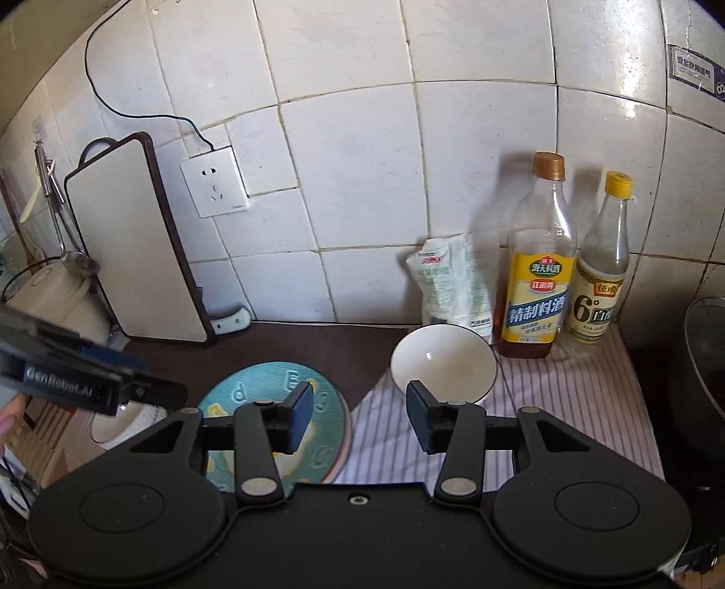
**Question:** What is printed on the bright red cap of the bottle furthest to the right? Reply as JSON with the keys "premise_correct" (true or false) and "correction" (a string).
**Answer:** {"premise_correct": false, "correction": "The cap of the bottle furthest to the right is yellow, not red."}

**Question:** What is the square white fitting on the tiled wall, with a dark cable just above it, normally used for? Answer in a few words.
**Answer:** Plugging in electrical appliances

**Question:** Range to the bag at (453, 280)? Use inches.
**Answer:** The depth is 15.9 inches.

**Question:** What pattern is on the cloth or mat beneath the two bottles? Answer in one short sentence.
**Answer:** It has a pattern of thin stripes.

